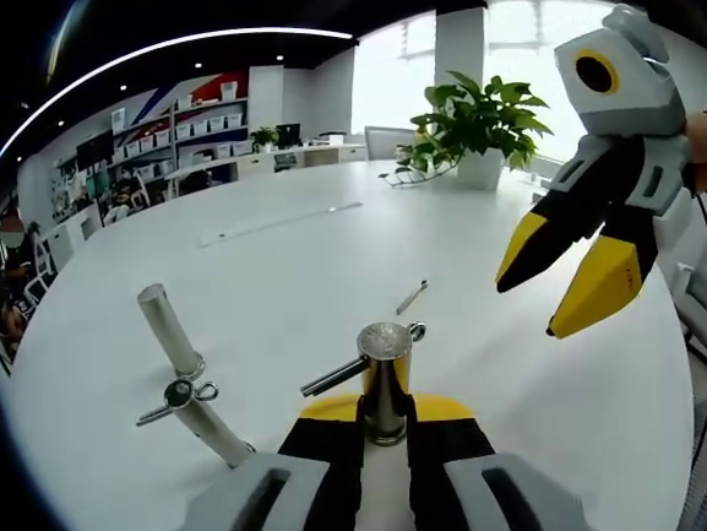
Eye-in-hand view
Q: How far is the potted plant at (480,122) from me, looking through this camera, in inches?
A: Depth: 21.1in.
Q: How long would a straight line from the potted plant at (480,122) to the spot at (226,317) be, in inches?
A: That's roughly 26.9in.
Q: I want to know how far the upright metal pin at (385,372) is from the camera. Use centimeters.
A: That's 8.3cm.
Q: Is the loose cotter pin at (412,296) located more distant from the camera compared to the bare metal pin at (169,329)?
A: Yep.
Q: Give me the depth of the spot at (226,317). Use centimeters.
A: Around 19.7cm.
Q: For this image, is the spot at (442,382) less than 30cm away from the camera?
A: Yep.
